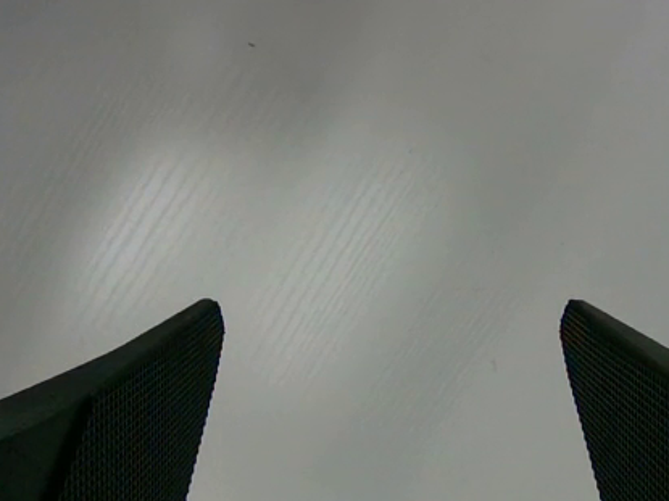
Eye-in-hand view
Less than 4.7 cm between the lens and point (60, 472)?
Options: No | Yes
No
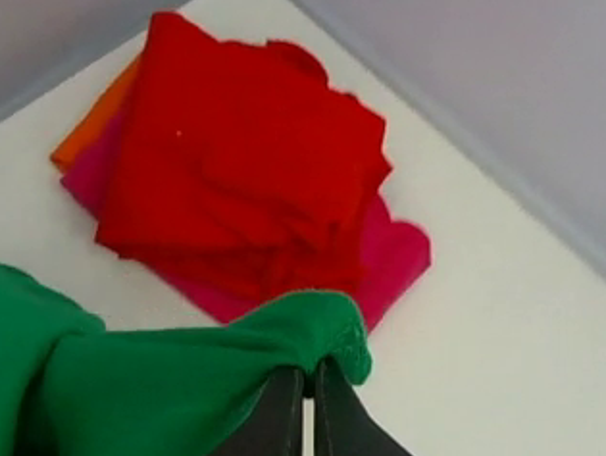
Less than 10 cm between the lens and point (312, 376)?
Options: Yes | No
No
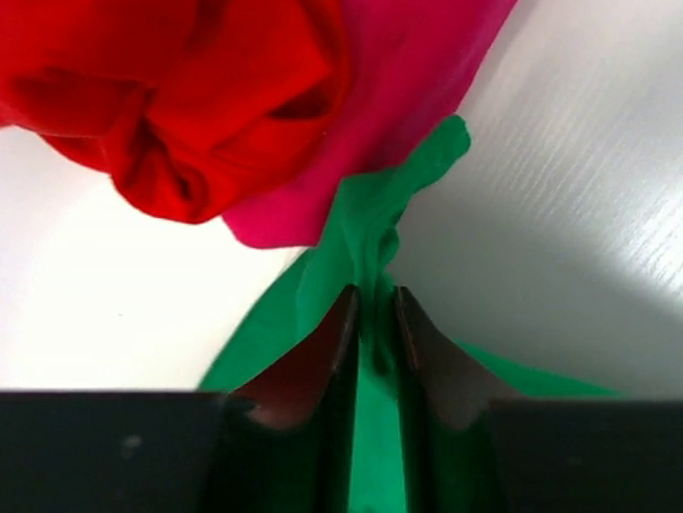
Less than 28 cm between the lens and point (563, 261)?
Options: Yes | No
Yes
